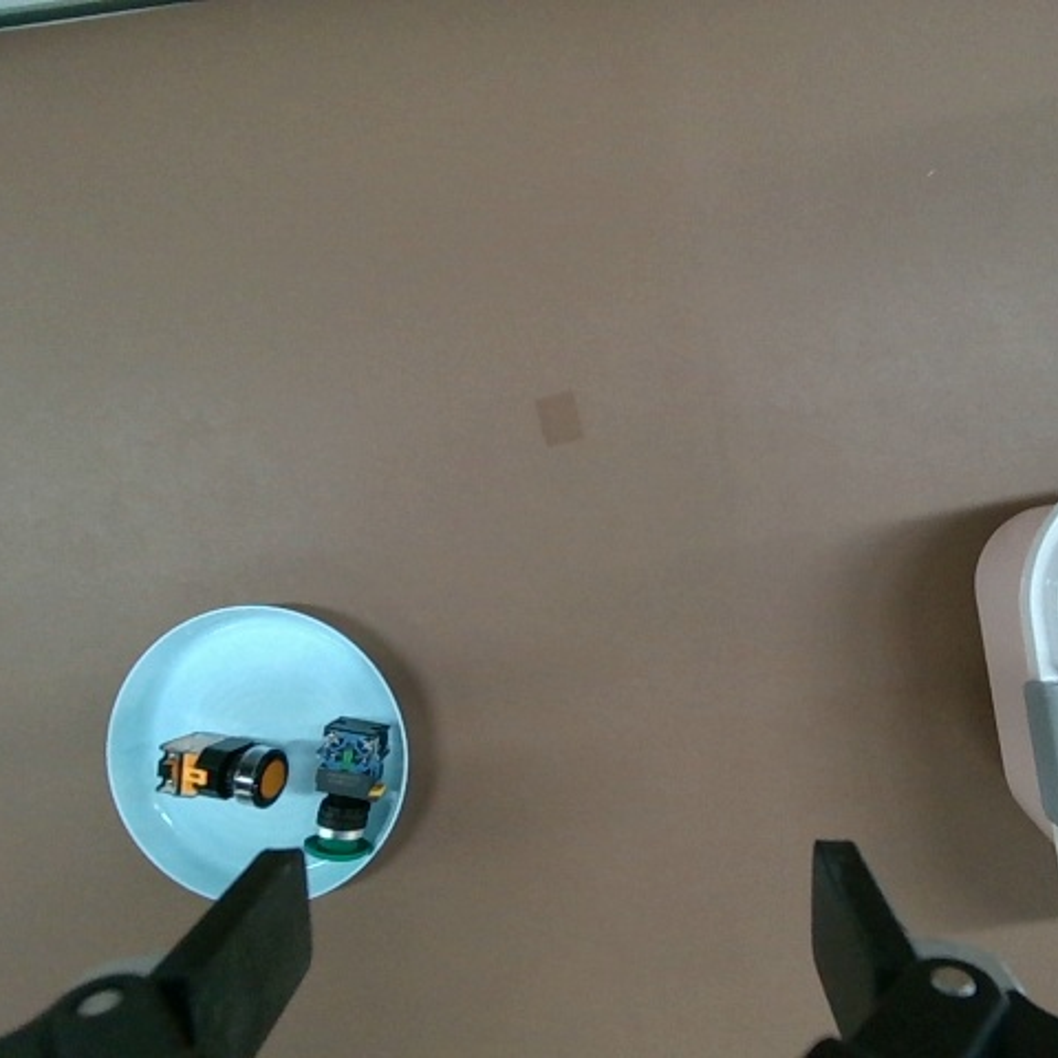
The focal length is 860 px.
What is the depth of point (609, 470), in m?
0.516
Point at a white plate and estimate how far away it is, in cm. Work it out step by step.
Location: (263, 673)
Edge pixels: (111, 783), (395, 702)
Span in the image = √((395 - 111)² + (783 - 702)²) = 295 px
Actual span ≈ 18.0 cm
Depth = focal length · actual span / span in the image = 860 · 18.0 / 295 = 52.5 cm
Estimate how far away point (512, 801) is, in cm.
52.6
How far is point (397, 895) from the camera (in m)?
0.531
